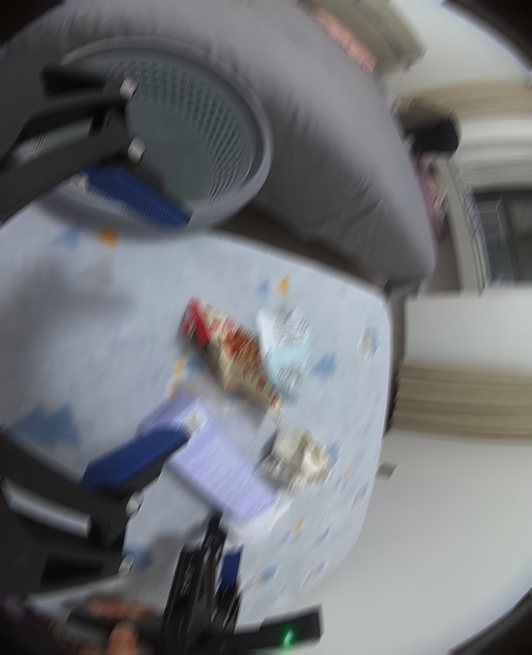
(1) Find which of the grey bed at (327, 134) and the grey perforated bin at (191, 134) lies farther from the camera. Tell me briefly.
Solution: I think the grey bed.
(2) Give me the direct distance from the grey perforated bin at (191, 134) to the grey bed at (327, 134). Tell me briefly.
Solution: It's about 0.250 meters.
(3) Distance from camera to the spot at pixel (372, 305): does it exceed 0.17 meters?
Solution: yes
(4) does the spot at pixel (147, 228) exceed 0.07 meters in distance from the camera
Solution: yes
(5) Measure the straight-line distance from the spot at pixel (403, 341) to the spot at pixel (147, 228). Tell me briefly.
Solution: About 2.105 meters, straight-line.
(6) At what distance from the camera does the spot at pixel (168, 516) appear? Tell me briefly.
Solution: Its depth is about 0.167 meters.
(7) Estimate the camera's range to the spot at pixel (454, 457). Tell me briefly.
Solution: Somewhere near 1.017 meters.
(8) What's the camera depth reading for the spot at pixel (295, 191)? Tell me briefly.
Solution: Roughly 0.506 meters.
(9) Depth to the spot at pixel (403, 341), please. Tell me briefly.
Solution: 1.819 meters.
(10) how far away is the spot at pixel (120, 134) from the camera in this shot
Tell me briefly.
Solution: That's 0.052 meters.
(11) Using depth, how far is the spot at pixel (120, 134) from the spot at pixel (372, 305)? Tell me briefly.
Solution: approx 0.445 meters
